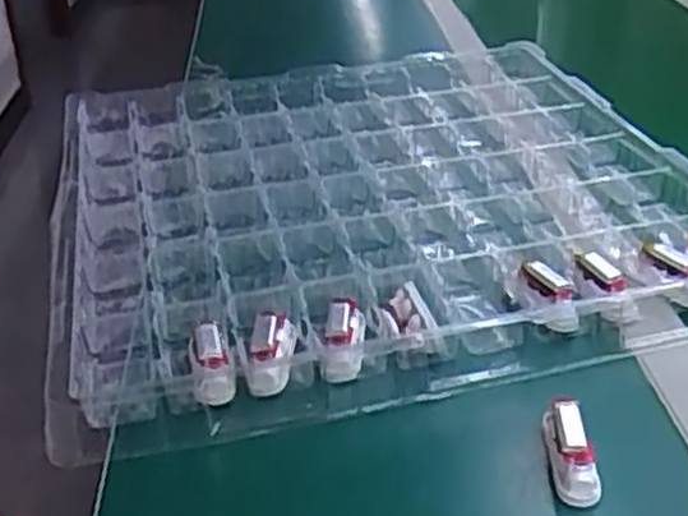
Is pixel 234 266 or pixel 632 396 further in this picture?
pixel 234 266

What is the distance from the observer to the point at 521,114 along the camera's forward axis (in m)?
0.824

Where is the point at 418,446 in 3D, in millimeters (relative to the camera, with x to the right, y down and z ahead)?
(40, 100, 490)

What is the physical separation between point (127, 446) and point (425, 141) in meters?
0.432

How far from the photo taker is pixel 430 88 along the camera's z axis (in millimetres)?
876

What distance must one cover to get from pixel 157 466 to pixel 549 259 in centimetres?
27.6

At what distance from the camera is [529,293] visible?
0.553m

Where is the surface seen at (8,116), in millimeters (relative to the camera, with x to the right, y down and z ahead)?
(-994, -420, 2747)

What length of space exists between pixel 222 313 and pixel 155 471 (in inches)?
4.11

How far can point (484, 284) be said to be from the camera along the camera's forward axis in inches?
23.53

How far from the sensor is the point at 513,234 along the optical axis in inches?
26.27

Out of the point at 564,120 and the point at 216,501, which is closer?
the point at 216,501

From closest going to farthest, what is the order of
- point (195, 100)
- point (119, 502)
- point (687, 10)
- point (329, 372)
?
point (119, 502), point (329, 372), point (195, 100), point (687, 10)

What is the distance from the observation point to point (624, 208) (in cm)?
68.5

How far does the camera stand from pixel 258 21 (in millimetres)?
1372

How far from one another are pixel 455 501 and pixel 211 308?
0.190 metres

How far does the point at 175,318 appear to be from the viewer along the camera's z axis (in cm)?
57.7

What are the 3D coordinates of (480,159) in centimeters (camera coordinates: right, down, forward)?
(11.1, -8.0, 73.2)

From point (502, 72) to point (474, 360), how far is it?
44.8cm

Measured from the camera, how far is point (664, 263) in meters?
0.578

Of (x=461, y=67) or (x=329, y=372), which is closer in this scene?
(x=329, y=372)

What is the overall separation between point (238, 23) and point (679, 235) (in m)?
0.972

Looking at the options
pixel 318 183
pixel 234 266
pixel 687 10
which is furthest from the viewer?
pixel 687 10
